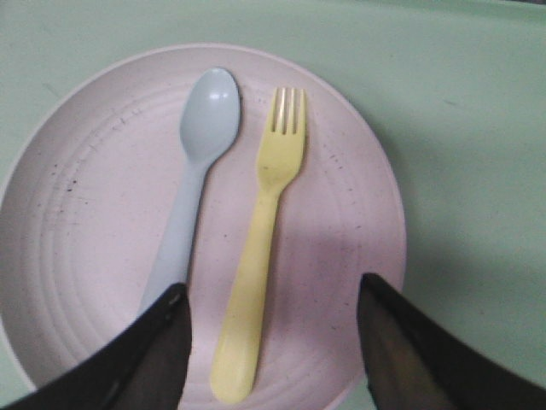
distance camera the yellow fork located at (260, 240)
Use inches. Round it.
Approximately 8 in
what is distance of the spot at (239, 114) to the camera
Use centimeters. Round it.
Approximately 23 cm
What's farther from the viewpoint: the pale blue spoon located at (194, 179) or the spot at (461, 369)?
The pale blue spoon located at (194, 179)
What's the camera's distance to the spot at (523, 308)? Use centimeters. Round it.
Approximately 22 cm
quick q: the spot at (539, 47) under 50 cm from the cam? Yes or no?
Yes
